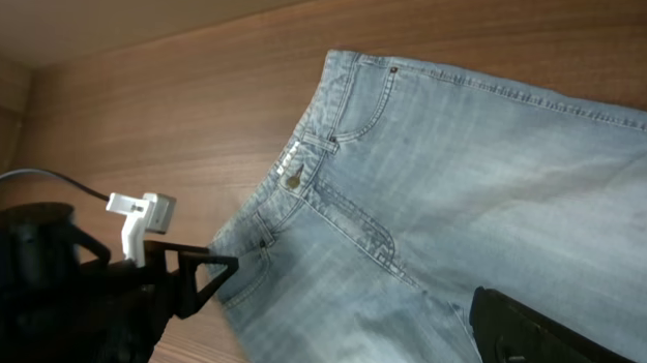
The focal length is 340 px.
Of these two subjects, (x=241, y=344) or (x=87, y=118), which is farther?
(x=87, y=118)

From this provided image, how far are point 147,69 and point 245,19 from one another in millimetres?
222

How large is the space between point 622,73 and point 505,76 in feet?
0.327

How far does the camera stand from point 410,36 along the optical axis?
0.420 meters

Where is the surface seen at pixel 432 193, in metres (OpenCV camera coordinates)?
(0.119, 0.014, 0.370)

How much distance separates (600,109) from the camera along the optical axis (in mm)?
327

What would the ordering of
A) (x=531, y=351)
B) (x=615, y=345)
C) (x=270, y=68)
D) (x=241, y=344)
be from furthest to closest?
(x=270, y=68) > (x=241, y=344) > (x=615, y=345) > (x=531, y=351)

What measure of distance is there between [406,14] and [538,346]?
440 millimetres

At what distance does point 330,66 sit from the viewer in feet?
1.489

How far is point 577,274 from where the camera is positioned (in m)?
0.308

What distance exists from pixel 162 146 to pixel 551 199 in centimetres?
55.1

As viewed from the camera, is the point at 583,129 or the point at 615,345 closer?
the point at 615,345

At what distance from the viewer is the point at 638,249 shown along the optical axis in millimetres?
293

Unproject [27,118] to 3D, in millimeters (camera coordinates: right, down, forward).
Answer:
(-685, -146, 756)

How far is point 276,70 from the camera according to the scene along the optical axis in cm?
49.3

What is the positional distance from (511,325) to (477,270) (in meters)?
0.294

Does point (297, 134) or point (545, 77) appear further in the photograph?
point (297, 134)

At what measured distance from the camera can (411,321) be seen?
14.03 inches

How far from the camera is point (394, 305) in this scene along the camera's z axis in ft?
1.205

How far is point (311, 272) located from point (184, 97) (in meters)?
0.366

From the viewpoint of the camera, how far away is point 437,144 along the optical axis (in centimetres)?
37.7

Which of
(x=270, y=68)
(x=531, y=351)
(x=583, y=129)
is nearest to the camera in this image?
(x=531, y=351)

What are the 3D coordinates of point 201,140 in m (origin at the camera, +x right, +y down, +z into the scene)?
(-0.193, -0.065, 0.526)
